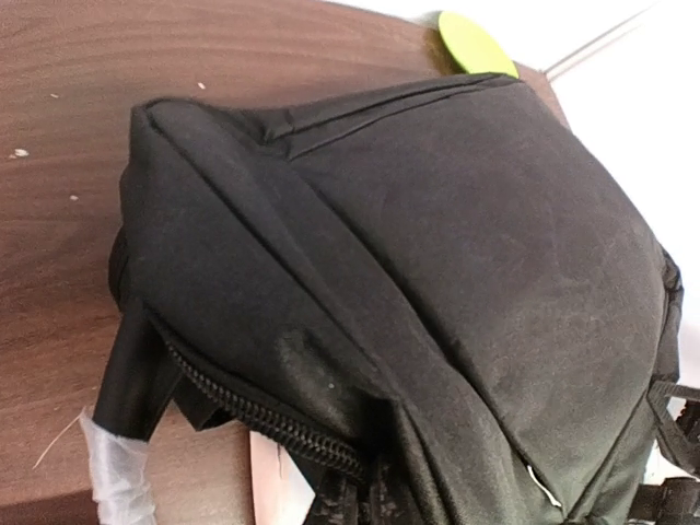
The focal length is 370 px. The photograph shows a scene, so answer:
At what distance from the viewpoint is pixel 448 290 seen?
0.554 ft

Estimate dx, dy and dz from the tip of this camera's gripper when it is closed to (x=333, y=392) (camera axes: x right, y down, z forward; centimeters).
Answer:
(-0.8, -2.0, 0.4)

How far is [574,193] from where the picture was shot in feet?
0.767

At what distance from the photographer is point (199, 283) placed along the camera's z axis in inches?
4.22

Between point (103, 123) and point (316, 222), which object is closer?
point (316, 222)

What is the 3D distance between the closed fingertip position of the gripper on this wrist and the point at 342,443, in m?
0.012

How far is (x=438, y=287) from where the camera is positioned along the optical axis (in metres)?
0.168

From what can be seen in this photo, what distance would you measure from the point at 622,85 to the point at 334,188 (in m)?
0.660

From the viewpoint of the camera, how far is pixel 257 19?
0.883 ft

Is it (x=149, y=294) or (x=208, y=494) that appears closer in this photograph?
(x=149, y=294)

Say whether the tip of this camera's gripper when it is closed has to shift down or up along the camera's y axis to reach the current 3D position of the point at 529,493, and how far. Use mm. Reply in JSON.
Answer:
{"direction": "down", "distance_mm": 55}

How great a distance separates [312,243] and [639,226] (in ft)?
0.914

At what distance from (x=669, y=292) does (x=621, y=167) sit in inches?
16.50

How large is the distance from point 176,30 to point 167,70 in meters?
0.047

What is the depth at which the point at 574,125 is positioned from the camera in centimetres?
59.9

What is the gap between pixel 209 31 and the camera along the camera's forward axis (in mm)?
243

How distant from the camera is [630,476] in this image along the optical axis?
174mm

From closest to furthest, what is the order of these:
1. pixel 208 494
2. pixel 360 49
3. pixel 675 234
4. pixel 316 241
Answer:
1. pixel 316 241
2. pixel 208 494
3. pixel 360 49
4. pixel 675 234

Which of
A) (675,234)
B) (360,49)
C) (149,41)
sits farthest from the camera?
(675,234)

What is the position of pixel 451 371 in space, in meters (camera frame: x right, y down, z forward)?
(0.037, 0.040, 0.143)

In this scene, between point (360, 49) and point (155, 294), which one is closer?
point (155, 294)

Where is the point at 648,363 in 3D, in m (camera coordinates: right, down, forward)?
(0.207, 0.065, 0.203)

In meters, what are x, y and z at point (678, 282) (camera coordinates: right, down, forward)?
(0.298, 0.009, 0.254)

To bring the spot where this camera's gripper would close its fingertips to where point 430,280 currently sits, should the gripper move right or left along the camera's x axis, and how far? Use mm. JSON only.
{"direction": "right", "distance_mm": 32}

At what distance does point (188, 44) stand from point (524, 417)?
33.9cm

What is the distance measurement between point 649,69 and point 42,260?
0.832m

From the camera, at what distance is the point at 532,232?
0.200m
